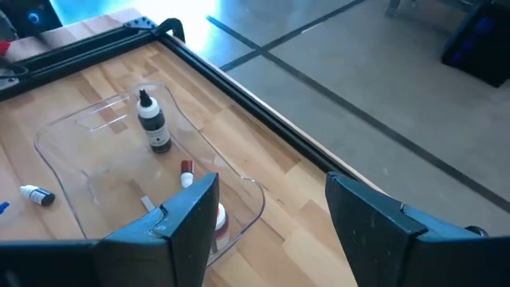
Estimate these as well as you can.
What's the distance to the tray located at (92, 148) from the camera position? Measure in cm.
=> About 41.8 cm.
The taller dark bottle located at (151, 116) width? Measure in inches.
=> Probably around 1.3 in.
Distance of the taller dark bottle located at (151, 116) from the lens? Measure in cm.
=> Roughly 36.0 cm.
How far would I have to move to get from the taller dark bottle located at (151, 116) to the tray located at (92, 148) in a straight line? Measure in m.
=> It's about 0.140 m.
